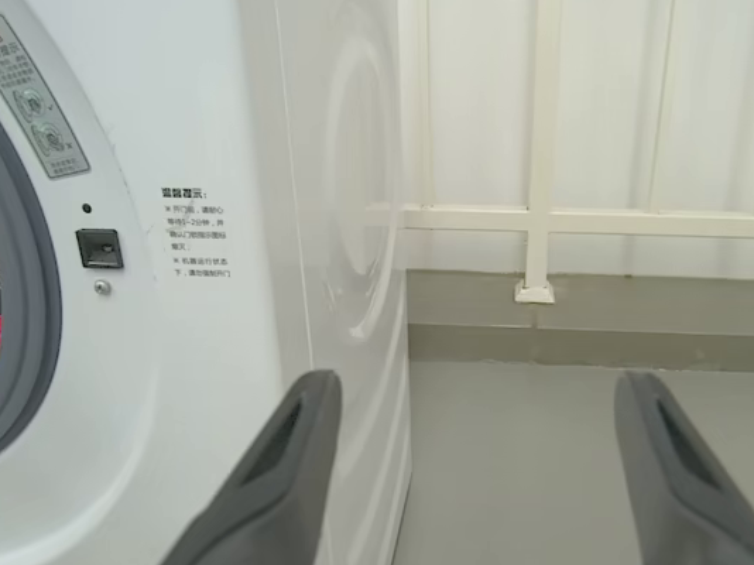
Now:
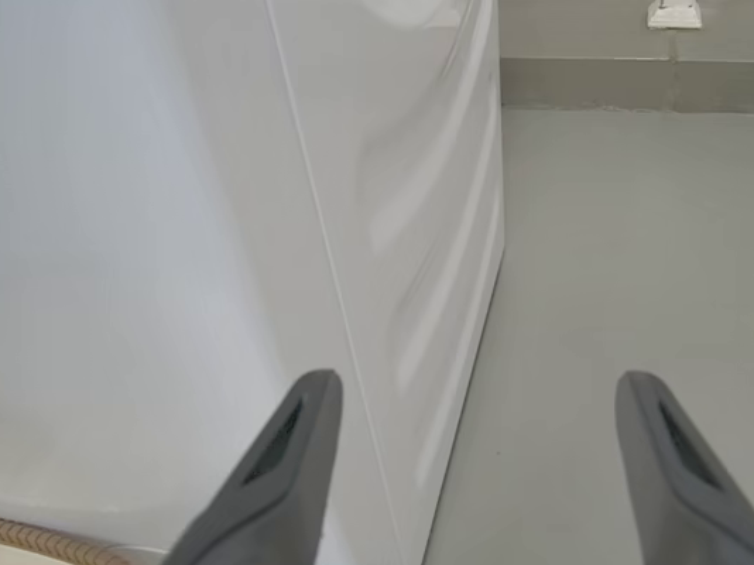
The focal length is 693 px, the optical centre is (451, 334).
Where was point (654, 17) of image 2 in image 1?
[519, 294]
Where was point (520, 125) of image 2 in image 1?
[421, 374]
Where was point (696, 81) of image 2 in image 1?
[554, 343]
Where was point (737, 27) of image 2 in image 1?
[582, 302]
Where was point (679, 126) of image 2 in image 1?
[544, 376]
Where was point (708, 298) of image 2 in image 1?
[568, 508]
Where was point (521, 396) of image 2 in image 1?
out of view
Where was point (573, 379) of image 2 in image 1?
out of view
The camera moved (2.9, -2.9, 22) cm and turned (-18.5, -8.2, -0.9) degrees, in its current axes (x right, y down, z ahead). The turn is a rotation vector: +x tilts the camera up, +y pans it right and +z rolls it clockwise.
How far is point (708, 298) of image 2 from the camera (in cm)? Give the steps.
In image 1: (568, 508)
Lens distortion: small
Without the rotation = (568, 508) rotated by (18.5, 8.2, 0.9) degrees = (668, 285)
Disparity in x = 668 - 708 = -40 px
Pixels from centre = 668 - 451 = 217 px
Depth = (focal length × move right - pixels from centre × move ahead) / disparity = (693 × 2.9 - 217 × 22) / (-40) = (2009.7 - 4774) / (-40) = -2764.3 / (-40) = 69.1 cm
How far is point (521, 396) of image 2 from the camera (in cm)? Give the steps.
In image 1: out of view, so can't triangulate
Depth by eye ≈ 60.9 cm
